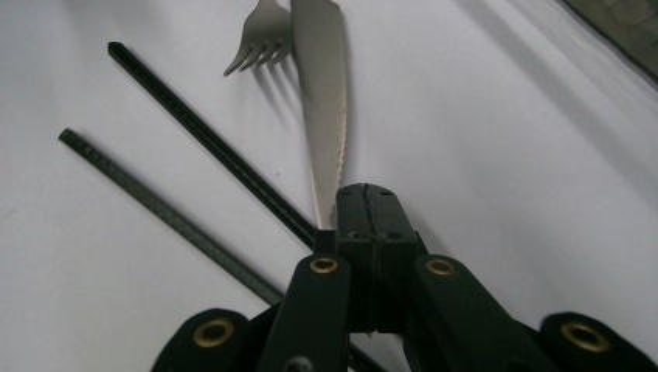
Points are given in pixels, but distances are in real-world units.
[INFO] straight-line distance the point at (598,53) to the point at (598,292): 0.086 metres.
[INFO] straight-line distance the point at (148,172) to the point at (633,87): 0.179 metres.
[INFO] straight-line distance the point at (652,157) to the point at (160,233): 0.167 metres.
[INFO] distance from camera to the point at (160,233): 0.121 metres.
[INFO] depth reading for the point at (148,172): 0.131 metres.
